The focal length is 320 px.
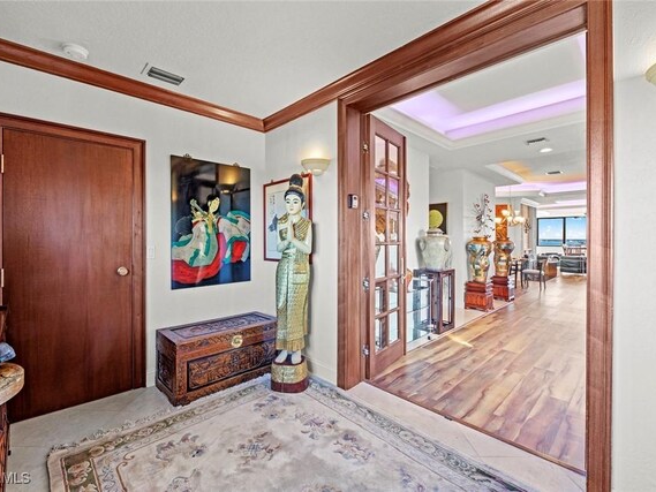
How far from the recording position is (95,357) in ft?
7.88

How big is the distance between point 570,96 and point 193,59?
3.43 meters

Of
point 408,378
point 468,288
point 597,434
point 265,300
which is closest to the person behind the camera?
point 597,434

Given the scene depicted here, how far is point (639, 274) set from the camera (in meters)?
1.38

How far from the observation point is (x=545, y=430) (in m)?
2.13

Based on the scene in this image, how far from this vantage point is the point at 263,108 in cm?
307

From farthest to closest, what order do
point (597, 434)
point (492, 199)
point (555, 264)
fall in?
point (555, 264) > point (492, 199) > point (597, 434)

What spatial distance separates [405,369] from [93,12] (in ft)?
11.2

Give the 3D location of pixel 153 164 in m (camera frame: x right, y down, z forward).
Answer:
(-1.46, -0.69, 2.67)

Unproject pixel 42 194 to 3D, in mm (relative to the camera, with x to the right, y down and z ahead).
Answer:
(-1965, -356, 2172)

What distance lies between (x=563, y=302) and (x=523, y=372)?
13.5 ft

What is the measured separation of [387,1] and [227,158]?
6.40 ft

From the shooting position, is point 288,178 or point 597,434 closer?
point 597,434

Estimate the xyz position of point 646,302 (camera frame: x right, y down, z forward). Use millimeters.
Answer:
(1300, 231, 1364)

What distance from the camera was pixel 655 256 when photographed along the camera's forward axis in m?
1.34

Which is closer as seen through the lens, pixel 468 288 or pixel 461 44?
pixel 461 44

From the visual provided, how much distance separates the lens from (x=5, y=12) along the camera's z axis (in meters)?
1.72

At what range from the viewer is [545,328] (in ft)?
14.4

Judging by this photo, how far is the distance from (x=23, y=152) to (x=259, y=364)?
90.3 inches

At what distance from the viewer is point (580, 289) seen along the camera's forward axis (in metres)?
7.81

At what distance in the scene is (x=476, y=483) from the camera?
163 centimetres

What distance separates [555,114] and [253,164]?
3179 mm

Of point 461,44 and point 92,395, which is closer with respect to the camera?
point 461,44
